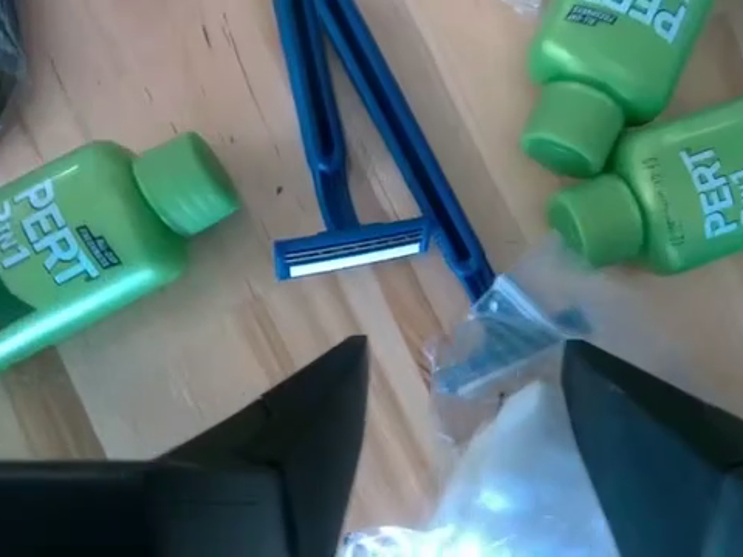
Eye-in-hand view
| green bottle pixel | (56,265) |
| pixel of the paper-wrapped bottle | not in frame |
